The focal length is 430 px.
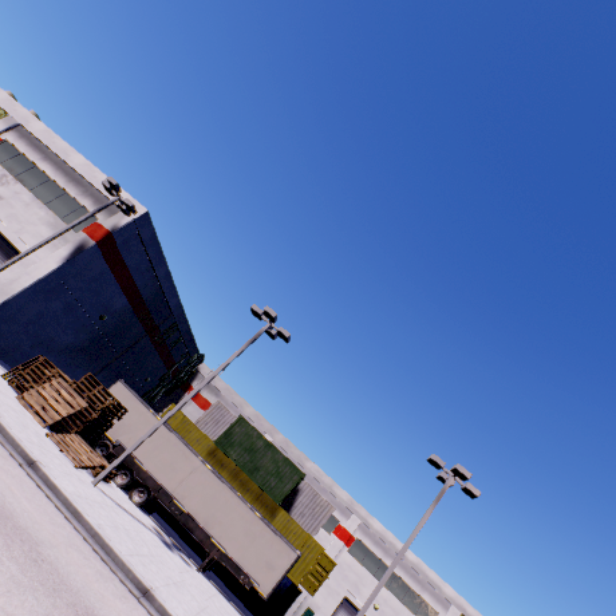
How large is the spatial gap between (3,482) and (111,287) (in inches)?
755

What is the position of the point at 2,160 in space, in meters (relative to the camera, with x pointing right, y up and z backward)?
(-18.42, 8.81, -27.51)

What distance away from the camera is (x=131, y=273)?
1122 inches

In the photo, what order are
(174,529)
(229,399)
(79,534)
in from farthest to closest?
1. (229,399)
2. (174,529)
3. (79,534)

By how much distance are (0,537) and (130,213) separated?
2001cm

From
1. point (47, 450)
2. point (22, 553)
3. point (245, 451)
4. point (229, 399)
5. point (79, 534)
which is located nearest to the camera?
point (22, 553)

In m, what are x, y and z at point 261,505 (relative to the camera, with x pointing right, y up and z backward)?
(-3.07, -13.44, -28.40)

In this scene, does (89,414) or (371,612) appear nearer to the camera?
(89,414)

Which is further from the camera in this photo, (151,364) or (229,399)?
(229,399)

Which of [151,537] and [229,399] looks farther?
[229,399]

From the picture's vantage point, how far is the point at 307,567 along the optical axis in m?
26.6

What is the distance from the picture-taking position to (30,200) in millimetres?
25914

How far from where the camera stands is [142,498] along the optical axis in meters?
20.7

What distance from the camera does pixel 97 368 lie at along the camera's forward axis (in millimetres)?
31857

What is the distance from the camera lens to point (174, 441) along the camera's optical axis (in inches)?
1014

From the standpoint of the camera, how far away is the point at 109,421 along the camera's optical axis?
66.8 ft

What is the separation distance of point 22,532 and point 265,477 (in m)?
21.9

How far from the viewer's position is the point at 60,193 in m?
26.5

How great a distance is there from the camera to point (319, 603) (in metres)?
34.4

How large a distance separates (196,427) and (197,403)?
39.9 ft

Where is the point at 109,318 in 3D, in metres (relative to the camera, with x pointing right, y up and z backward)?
(-13.24, -0.80, -29.44)

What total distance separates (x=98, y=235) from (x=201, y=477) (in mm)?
14915

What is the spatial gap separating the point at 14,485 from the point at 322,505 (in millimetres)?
24041
